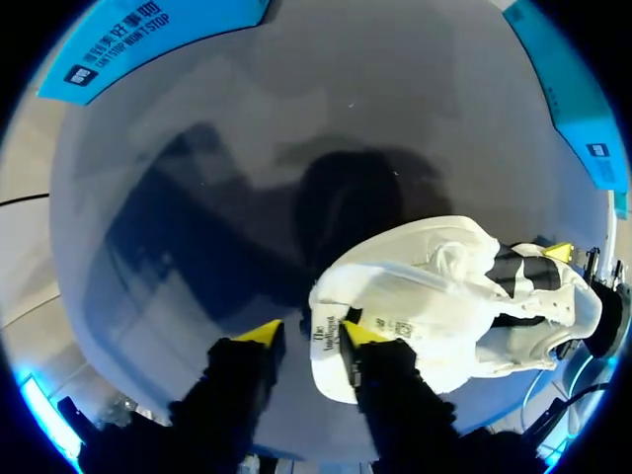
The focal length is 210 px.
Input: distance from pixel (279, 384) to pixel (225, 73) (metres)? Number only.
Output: 0.302
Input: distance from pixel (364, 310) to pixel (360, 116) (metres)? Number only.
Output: 0.134
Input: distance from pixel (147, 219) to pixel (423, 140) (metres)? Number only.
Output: 0.250
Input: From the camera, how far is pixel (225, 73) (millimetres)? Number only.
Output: 125
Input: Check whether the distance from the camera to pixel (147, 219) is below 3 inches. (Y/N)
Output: N
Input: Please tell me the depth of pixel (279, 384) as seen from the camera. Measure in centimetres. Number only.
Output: 17.8
